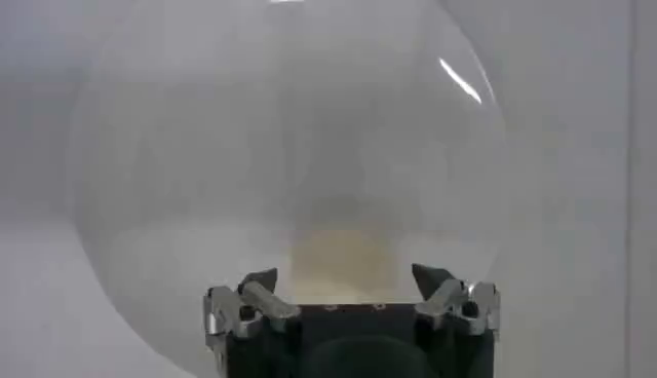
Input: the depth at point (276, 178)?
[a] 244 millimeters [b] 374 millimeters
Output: a
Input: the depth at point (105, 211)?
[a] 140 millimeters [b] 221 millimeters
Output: b
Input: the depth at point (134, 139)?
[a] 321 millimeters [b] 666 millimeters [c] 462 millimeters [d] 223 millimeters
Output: d
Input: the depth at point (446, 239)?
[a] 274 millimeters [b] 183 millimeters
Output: a
